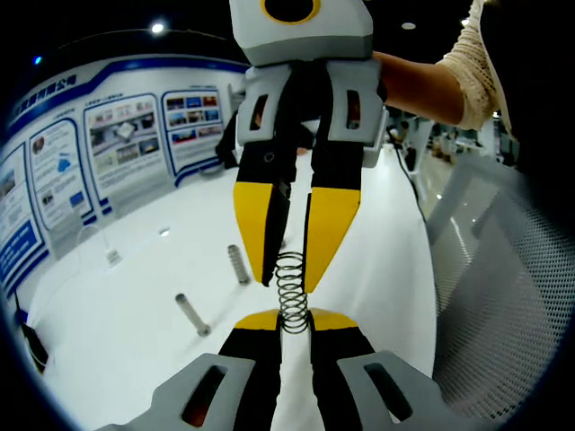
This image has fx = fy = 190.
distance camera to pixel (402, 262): 0.23 metres
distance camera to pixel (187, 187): 0.98 metres
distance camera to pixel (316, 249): 0.08 metres
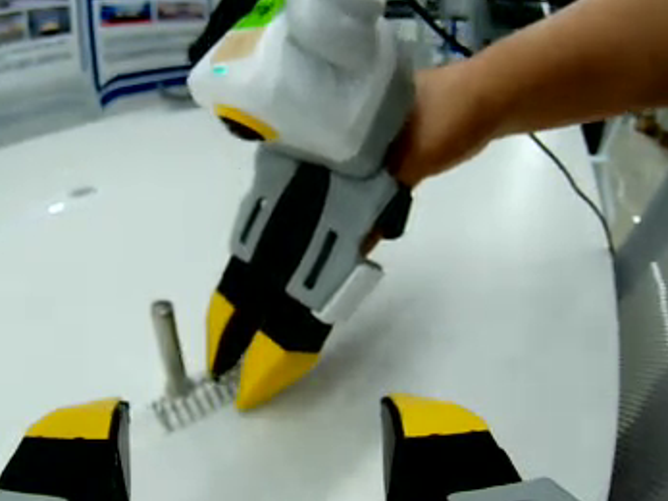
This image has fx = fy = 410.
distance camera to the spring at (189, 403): 0.19 metres
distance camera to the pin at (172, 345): 0.18 metres
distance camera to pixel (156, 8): 2.04 metres
